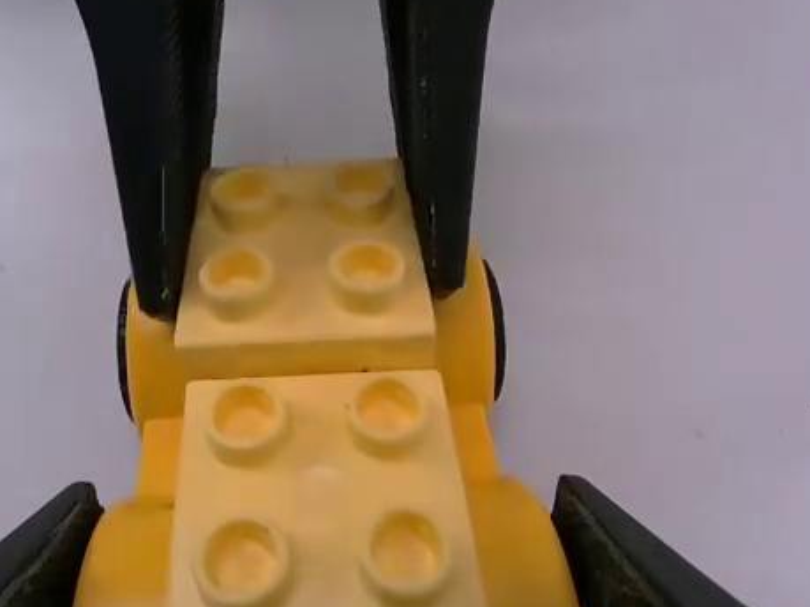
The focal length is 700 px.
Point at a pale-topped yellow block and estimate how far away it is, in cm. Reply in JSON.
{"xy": [322, 567], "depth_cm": 6.9}
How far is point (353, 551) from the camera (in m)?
0.07
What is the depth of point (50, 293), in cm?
15.4
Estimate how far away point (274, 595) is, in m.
0.07
